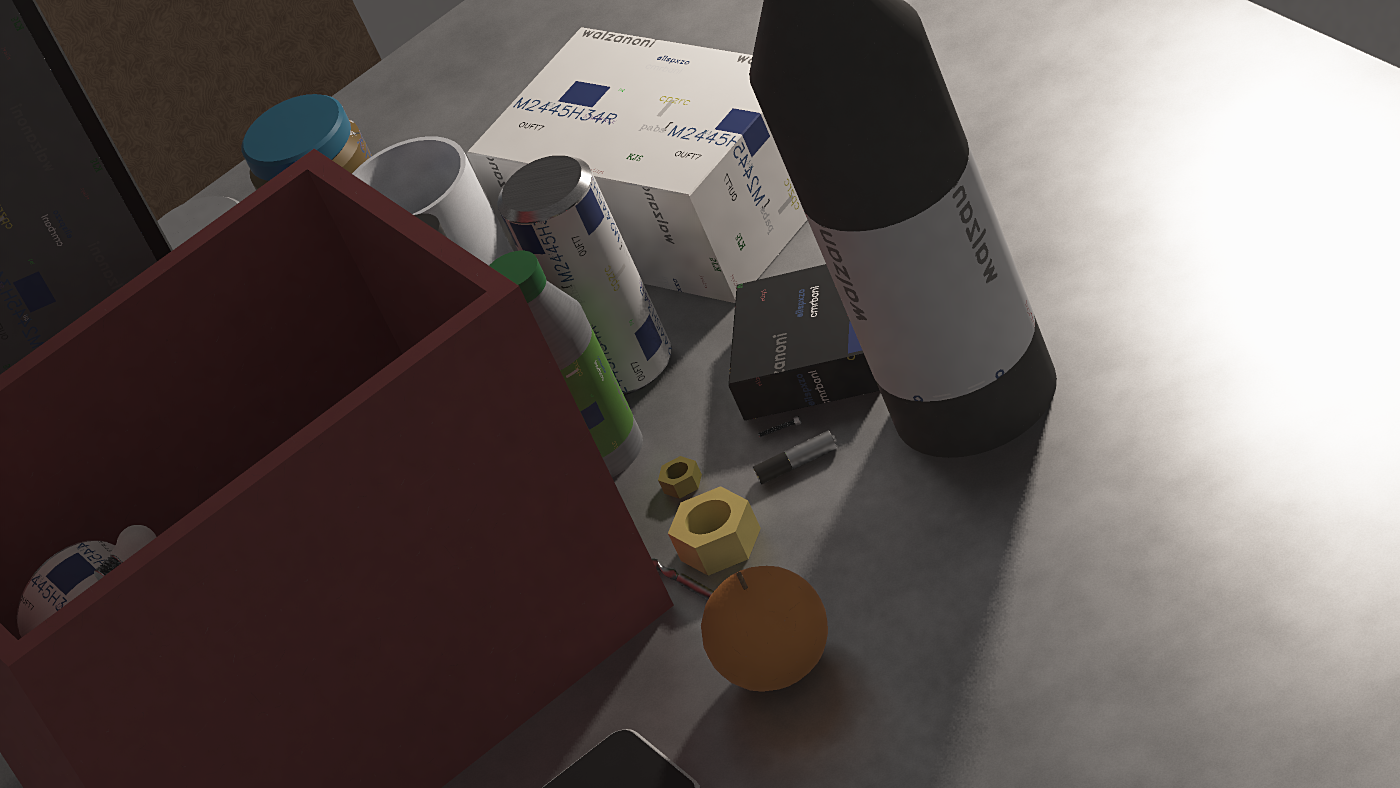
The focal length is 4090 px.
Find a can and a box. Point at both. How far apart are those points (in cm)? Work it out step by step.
Can: pixel (587, 262), depth ≈ 215.9 cm
Box: pixel (794, 345), depth ≈ 215.7 cm
Offset across the image ≈ 11.8 cm
Depth offset = 215.9 − 215.7 = 0.2 cm
Straight-line distance = √(offset across the image² + depth offset²) = √(11.8² + 0.2²) = 11.8 cm
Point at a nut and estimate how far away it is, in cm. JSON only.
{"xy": [680, 477], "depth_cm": 213.6}
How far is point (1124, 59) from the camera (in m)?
2.29
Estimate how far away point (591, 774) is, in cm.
199.4
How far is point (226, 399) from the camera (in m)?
2.11
